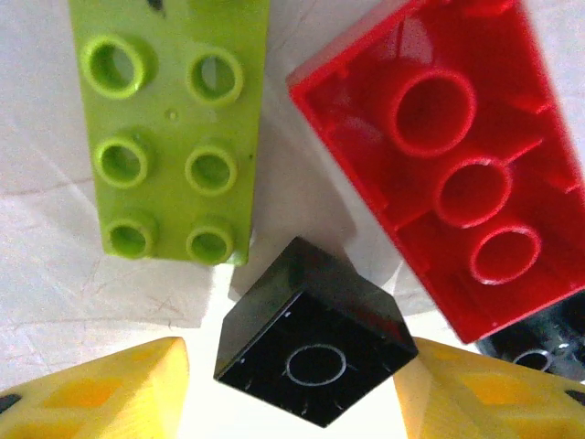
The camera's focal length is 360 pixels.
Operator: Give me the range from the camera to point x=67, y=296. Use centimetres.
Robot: 9.5
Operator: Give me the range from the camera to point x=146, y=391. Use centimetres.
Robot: 6.8
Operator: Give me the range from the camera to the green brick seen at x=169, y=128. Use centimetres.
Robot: 6.3
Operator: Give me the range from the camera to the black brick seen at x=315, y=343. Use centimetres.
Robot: 7.7
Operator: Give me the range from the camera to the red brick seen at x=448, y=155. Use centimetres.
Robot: 6.0
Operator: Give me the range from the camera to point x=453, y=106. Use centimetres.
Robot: 5.5
